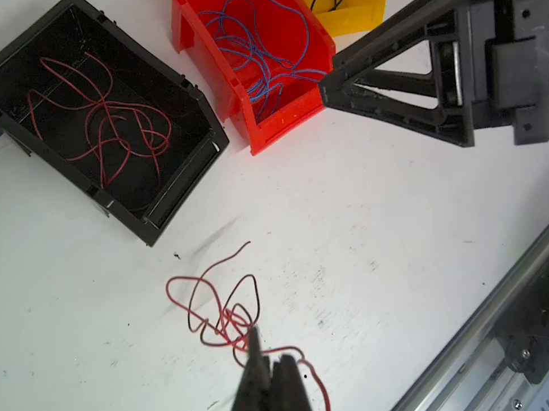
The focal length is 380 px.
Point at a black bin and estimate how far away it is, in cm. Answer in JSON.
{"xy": [151, 173], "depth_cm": 37.7}
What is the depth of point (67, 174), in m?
0.286
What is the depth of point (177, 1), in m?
0.354
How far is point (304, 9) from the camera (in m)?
0.390
